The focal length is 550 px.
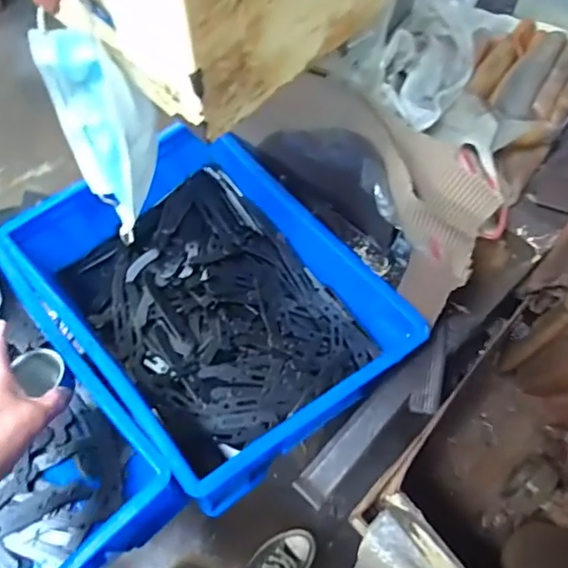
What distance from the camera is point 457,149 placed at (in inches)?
18.72

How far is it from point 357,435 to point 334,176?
31.7cm

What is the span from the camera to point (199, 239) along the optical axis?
2.437 ft

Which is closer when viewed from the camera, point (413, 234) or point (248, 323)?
point (413, 234)

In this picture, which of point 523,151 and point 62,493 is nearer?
point 523,151

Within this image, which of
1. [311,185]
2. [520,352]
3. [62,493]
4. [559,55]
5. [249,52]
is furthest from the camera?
[311,185]

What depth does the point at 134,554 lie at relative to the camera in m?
1.19

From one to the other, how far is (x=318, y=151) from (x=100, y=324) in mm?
351

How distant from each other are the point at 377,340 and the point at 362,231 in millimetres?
148

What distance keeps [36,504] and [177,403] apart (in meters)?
0.18

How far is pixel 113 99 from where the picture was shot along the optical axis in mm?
380

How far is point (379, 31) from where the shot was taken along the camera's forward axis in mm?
440

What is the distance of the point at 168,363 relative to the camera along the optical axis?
687mm

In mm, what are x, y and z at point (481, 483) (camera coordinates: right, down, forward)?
(227, 228, 635)

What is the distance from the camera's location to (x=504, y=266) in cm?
56.0

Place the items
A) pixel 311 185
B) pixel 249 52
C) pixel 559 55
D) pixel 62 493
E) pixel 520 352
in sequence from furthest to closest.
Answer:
pixel 311 185, pixel 62 493, pixel 520 352, pixel 559 55, pixel 249 52

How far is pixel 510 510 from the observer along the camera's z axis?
1.975 ft

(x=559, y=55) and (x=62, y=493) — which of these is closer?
(x=559, y=55)

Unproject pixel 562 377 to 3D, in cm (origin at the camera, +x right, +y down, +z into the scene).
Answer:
(29.5, 9.8, 58.2)

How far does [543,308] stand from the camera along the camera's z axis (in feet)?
2.03

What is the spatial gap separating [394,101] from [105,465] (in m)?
0.50

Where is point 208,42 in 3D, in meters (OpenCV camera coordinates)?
(-0.042, -0.135, 0.306)

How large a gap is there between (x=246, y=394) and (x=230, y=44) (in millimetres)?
443
